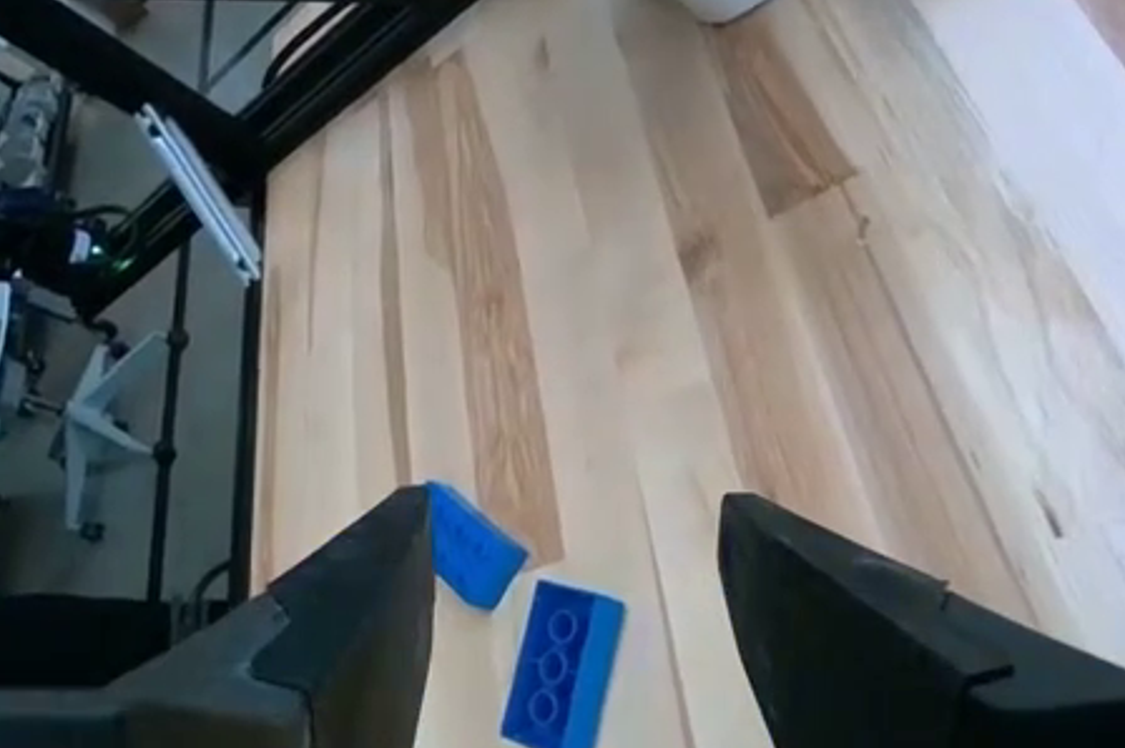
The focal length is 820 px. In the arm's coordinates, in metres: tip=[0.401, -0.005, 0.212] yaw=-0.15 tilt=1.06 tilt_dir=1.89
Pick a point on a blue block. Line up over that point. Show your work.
Blue block: pixel (573, 628)
Where the gripper would land: (959, 716)
Error right in the picture ≈ -0.128 m
Error up in the picture ≈ 0.041 m
Picture right, in the arm's axes = (cos(yaw), sin(yaw)) = (cos(-0.15), sin(-0.15)) = (0.989, -0.149)
Picture up, in the arm's axes = (-sin(yaw), cos(yaw)) = (0.149, 0.989)
Move = error right * picture right + error up * picture up = -0.128 * (0.989, -0.149) + 0.041 * (0.149, 0.989) = (-0.120, 0.060) m
New position = tip + move = (0.401, -0.005) + (-0.120, 0.060) = (0.281, 0.055) m
Distance to move = sqrt((-0.120)^2 + 0.060^2) = 0.134 m
Lined up before the move (within 0.02 m)? 0.134 >= 0.02, so no
